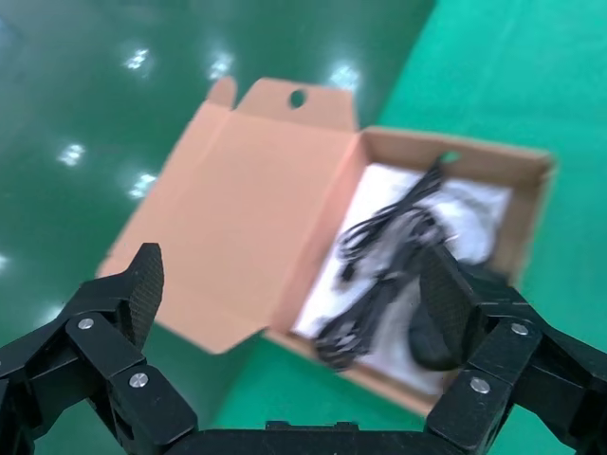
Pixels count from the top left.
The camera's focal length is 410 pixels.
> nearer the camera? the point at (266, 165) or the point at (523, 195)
The point at (523, 195).
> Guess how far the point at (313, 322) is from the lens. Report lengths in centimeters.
43.5 centimetres.
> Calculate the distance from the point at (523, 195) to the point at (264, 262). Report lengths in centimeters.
26.7 centimetres.
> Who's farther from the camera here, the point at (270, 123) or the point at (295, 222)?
The point at (270, 123).
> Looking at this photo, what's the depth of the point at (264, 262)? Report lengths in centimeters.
43.6 centimetres.
